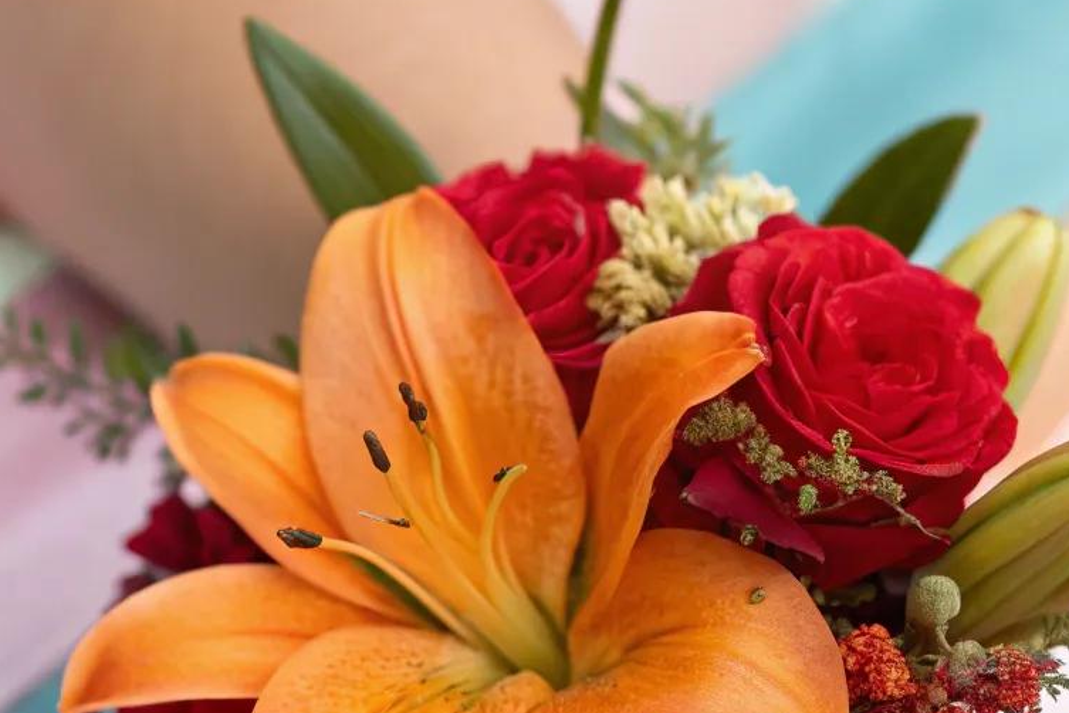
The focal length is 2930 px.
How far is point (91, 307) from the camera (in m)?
0.603
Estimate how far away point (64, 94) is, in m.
0.552
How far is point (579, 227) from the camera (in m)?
0.447
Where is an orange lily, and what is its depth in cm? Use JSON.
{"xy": [459, 575], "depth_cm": 43.4}
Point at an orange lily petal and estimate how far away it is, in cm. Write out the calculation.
Position in the image: (469, 395)
Opposite edges: (359, 212), (551, 617)
Span in the image = √((551 - 359)² + (617 - 212)²) = 448 px
Real span ≈ 6.7 cm
Distance = focal length · real span / span in the image = 2930 · 6.7 / 448 = 43.8 cm
